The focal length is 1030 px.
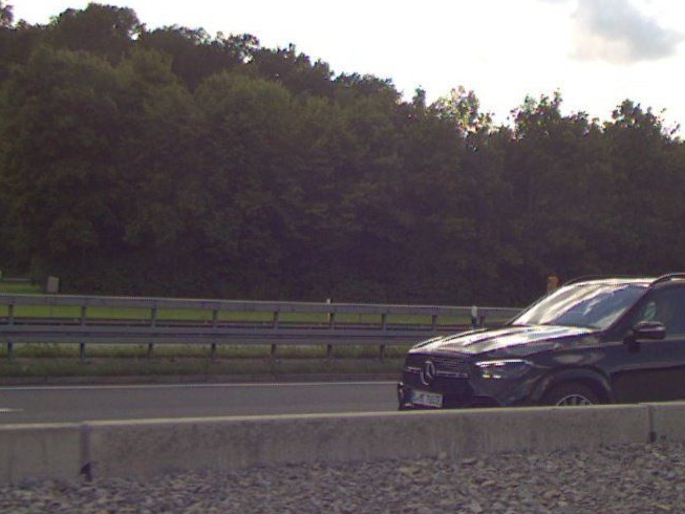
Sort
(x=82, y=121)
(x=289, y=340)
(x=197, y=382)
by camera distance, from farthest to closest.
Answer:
(x=82, y=121) → (x=289, y=340) → (x=197, y=382)

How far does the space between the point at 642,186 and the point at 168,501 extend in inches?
2218

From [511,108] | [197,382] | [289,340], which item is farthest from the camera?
[511,108]

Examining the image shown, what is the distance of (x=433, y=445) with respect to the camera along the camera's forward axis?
560cm

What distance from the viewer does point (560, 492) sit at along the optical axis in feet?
14.6

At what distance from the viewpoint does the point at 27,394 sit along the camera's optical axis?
1410 centimetres

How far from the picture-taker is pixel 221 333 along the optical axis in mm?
20769

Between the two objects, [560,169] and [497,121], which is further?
[497,121]

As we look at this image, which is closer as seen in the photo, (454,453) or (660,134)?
(454,453)

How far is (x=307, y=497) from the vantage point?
165 inches

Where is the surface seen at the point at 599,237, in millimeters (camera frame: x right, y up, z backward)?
(14435, 1042, -57789)

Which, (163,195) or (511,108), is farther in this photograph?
(511,108)

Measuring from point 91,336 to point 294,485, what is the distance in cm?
1593

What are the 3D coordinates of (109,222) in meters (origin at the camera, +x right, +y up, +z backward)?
(-12.27, 1.69, -54.98)

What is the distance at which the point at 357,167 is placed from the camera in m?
57.1

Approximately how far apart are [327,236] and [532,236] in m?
12.6

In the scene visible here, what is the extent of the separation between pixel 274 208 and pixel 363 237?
655cm

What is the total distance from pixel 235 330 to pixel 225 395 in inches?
242

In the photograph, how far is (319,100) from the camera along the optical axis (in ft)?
186

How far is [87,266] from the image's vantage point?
54.1 m

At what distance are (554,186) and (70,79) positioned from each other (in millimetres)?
26618

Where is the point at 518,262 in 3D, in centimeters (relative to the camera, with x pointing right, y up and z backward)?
(1024, -34, -5981)

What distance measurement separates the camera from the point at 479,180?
57.0m
